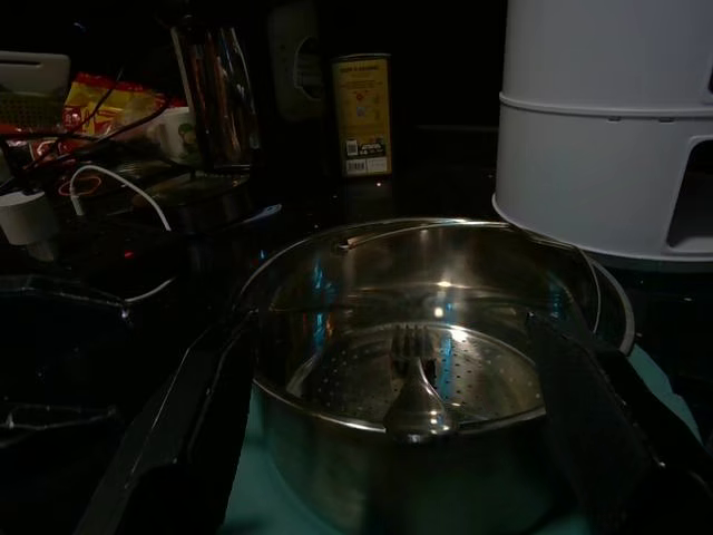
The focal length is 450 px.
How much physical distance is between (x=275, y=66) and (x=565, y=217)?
1.129ft

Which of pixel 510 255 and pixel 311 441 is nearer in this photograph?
pixel 311 441

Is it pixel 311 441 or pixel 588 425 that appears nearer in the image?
pixel 588 425

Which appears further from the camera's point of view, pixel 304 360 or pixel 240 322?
pixel 304 360

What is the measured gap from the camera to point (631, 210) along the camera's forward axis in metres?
0.316

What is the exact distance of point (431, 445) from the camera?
11.5cm

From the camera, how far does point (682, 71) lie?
0.274 m

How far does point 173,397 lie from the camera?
0.074 metres

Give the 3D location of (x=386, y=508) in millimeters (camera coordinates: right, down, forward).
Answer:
(8, 74, 132)

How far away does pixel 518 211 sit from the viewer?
1.255 ft

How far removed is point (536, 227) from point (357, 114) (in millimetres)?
294

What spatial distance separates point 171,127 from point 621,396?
768 millimetres

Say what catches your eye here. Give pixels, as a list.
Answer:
- perforated insert (429, 373)
- fork (416, 390)

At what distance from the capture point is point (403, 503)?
0.424 feet

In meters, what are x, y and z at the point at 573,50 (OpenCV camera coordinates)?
(0.143, -0.139, 0.300)

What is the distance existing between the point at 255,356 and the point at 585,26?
0.306m

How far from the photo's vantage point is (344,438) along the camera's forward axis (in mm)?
123

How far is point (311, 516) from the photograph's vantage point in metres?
0.150
